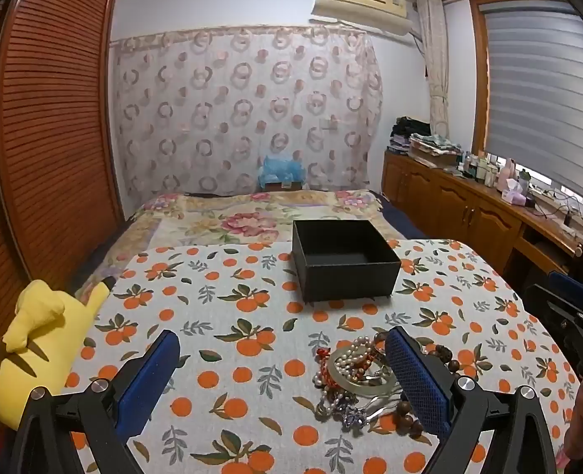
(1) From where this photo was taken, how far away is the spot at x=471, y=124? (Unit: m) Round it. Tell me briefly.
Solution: Roughly 1.55 m from the viewpoint.
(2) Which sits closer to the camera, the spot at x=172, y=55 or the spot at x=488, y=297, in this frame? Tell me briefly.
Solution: The nearer one is the spot at x=488, y=297.
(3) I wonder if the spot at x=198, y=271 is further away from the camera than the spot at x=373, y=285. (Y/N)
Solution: Y.
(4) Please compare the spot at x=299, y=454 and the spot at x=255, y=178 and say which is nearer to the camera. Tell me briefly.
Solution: The spot at x=299, y=454 is nearer.
